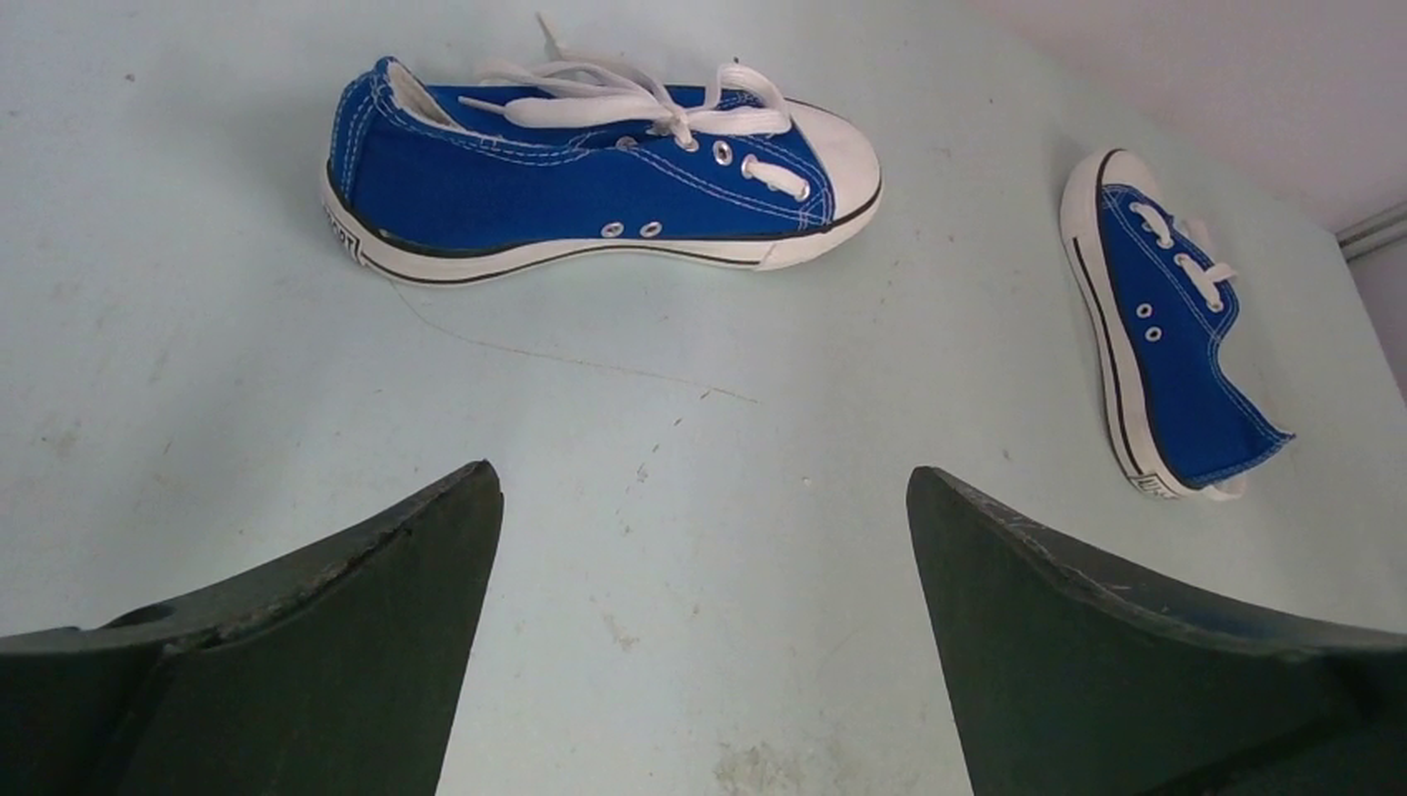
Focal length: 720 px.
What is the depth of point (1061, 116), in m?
0.55
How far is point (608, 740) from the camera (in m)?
0.23
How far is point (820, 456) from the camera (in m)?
0.32
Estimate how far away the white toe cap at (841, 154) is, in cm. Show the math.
True size ≈ 5.1 cm
Edge pixels: (823, 111), (862, 206)
Apparent size = sqrt((862 - 823)^2 + (206 - 111)^2) = 103 px
Depth = focal length * true size / apparent size = 720 * 5.1 / 103 = 35.7 cm
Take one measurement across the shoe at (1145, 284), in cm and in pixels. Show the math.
True size ≈ 24.6 cm
Edge pixels: (1098, 153), (1222, 498)
Apparent size = sqrt((1222 - 1098)^2 + (498 - 153)^2) = 367 px
